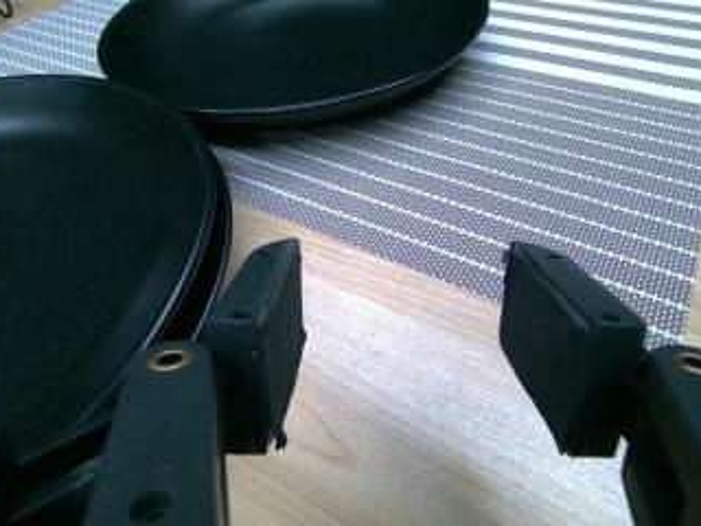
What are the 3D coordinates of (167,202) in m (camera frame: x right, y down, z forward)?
(-0.064, -0.021, 0.169)

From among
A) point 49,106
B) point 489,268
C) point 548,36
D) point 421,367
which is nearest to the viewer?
point 421,367

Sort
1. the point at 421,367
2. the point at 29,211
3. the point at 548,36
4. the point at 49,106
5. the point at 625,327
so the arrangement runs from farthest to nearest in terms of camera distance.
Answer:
the point at 548,36, the point at 49,106, the point at 29,211, the point at 421,367, the point at 625,327

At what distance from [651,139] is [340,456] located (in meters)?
0.187

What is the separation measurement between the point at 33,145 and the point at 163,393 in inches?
7.77

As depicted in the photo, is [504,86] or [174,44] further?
[174,44]

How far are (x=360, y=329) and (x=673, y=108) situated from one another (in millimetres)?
185

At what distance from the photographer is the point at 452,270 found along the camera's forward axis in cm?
16.7

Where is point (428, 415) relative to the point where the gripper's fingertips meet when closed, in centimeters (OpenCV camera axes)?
(1.0, 3.7, 2.3)

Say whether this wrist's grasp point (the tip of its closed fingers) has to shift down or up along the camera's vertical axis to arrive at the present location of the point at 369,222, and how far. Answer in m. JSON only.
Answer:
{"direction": "up", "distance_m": 0.022}

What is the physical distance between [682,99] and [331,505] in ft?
0.771

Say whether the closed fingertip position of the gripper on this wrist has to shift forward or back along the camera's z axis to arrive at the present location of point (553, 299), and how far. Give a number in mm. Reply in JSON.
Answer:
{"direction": "back", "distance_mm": 33}

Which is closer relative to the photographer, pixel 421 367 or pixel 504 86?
pixel 421 367

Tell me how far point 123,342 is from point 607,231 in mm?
164

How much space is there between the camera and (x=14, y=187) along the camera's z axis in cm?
19.5

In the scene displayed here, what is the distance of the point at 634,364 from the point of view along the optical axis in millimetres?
70

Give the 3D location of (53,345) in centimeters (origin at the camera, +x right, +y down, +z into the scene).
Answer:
(-8.9, 2.5, 14.5)

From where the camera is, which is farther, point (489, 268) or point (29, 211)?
point (29, 211)

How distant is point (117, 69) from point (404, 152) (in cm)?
15.1

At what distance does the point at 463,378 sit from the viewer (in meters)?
0.141

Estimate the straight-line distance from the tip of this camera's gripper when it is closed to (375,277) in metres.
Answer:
0.057

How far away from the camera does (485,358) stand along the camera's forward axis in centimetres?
14.4

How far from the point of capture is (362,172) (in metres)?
0.207

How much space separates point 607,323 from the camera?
68 mm

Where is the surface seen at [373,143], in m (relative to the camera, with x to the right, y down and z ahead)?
(0.011, -0.055, 0.220)

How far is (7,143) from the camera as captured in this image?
0.212 meters

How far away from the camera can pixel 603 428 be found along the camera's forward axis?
74mm
